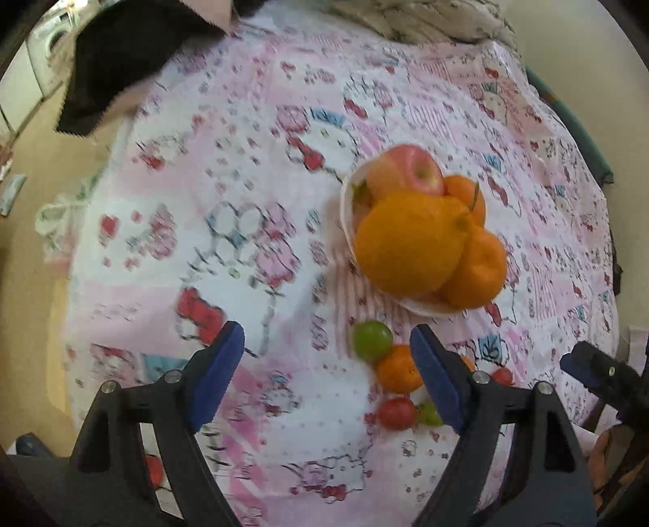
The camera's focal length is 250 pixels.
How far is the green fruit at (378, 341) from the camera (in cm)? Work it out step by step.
Real span ≈ 3.2 cm
Endpoints: (353, 341), (392, 341)
Apparent span = 392 - 353 = 39 px
Distance from the camera = focal length * real span / apparent span = 250 * 3.2 / 39 = 20.5 cm
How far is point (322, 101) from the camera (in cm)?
32.6
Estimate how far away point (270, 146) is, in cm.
25.8
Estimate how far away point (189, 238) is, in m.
0.199
